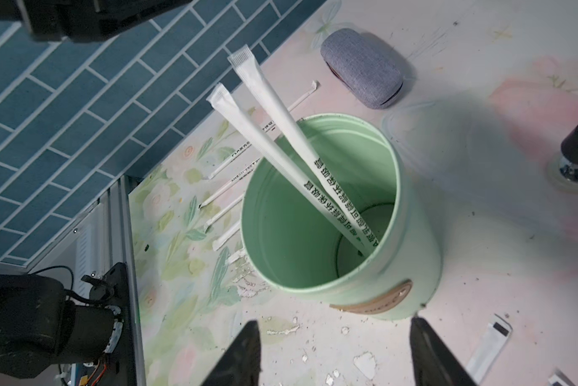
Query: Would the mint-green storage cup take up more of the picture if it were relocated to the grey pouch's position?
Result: no
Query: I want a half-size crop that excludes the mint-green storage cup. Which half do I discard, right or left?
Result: right
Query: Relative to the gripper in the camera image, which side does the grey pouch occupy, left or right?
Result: right
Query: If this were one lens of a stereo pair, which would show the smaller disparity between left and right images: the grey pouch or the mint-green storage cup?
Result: the grey pouch
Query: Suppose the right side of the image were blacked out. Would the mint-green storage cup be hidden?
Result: yes
